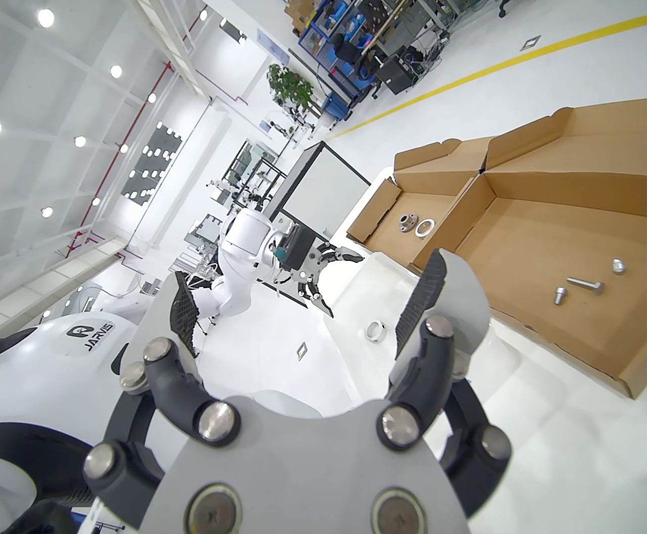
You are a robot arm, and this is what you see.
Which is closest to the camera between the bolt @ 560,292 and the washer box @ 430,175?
the bolt

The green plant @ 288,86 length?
about 91.9cm

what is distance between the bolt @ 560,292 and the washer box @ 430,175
about 38.2cm

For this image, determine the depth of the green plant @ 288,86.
about 489.4cm

